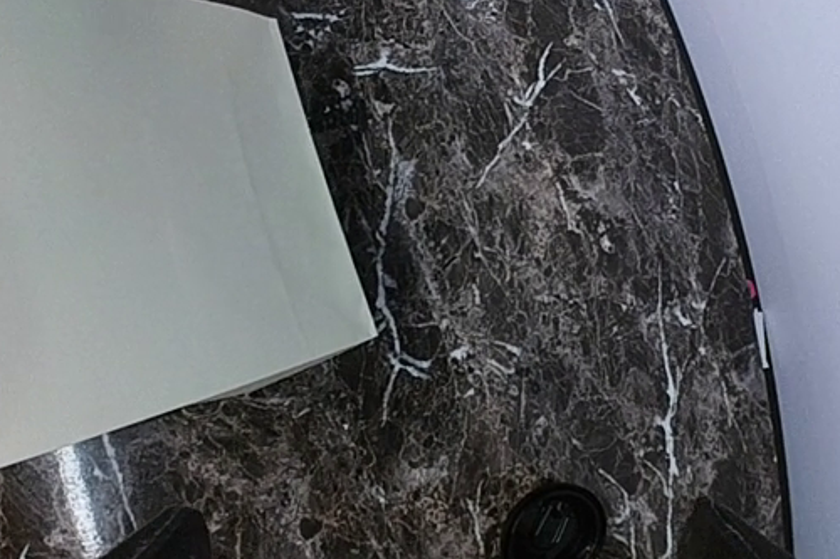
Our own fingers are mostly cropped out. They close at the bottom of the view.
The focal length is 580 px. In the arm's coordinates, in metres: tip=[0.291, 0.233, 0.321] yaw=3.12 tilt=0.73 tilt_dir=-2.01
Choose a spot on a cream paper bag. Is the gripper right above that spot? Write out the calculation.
Cream paper bag: at (106, 203)
Where the gripper would land: (291, 416)
Offset right in the image ~ -0.100 m
Offset up in the image ~ 0.098 m
Image right, in the arm's axes = (cos(yaw), sin(yaw)) = (cos(3.12), sin(3.12)) = (-1.000, 0.022)
Image up, in the arm's axes = (-sin(yaw), cos(yaw)) = (-0.022, -1.000)
Move = offset right * image right + offset up * image up = -0.100 * (-1.000, 0.022) + 0.098 * (-0.022, -1.000) = (0.098, -0.100) m
Target = tip + move = (0.291, 0.233) + (0.098, -0.100) = (0.389, 0.133) m
Distance to move = sqrt(0.098**2 + (-0.100)**2) = 0.140 m
Lined up (within 0.02 m)? 0.140 >= 0.02, so no
